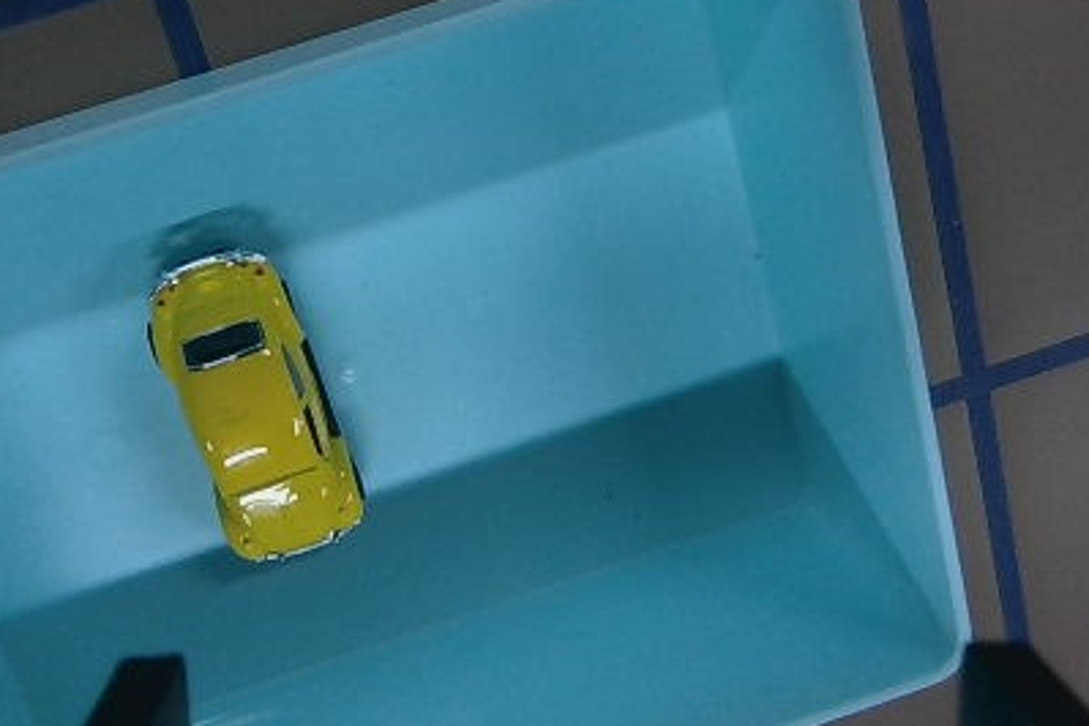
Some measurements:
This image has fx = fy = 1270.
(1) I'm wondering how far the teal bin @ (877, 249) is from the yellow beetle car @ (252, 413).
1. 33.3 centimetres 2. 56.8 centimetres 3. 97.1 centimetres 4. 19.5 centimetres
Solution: 4
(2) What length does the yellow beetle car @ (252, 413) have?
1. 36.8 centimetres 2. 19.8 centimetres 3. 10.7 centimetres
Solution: 3
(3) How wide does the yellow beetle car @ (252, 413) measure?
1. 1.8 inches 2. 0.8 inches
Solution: 1
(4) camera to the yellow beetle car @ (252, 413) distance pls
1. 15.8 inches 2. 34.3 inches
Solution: 1
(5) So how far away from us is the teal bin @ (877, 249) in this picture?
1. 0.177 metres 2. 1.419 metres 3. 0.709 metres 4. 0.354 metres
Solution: 4
